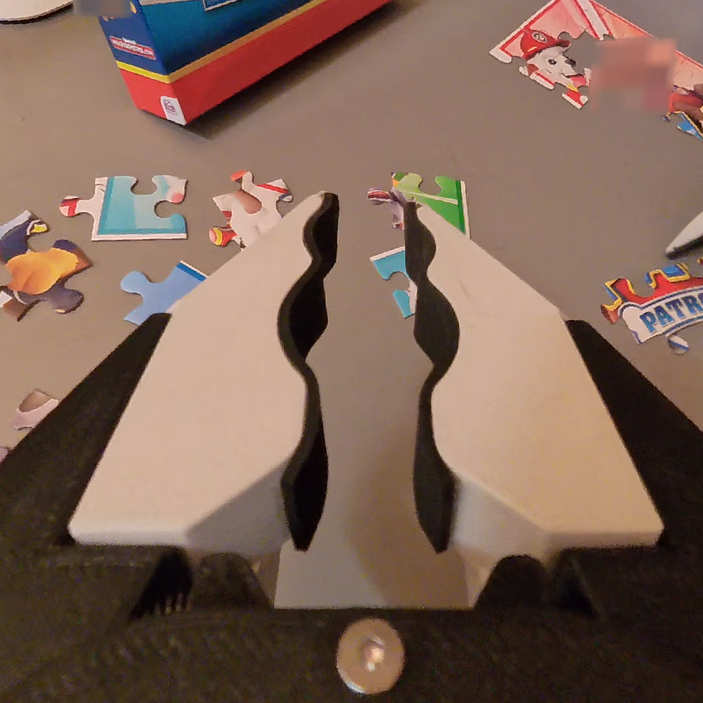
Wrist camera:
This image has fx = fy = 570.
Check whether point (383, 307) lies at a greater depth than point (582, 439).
yes
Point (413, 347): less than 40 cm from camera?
yes
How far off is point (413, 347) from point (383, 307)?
roughly 2.2 cm
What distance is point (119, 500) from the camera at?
roughly 7.2 cm
